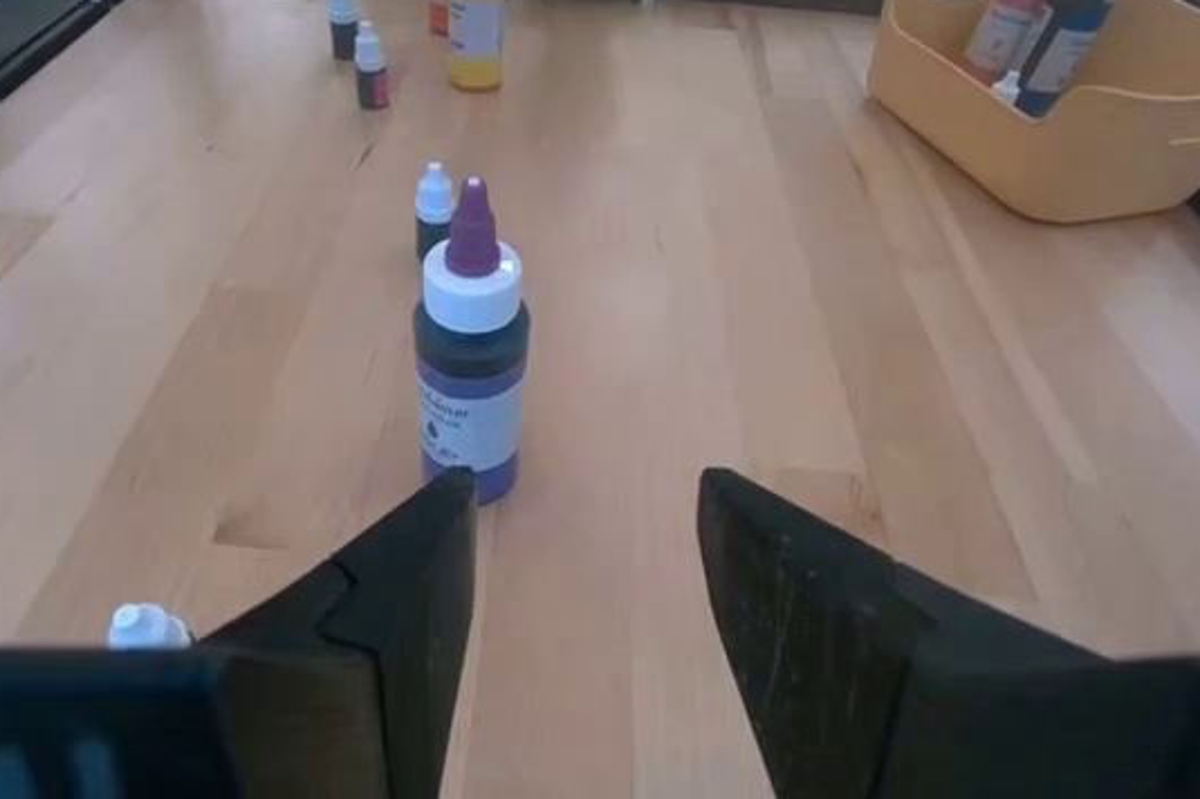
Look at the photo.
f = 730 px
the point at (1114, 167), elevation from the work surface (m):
0.04
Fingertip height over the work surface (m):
0.12
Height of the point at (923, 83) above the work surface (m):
0.03
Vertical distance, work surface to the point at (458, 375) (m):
0.06
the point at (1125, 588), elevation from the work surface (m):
0.00
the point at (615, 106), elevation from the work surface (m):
0.00
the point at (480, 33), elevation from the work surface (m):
0.04
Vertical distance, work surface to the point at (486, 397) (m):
0.05
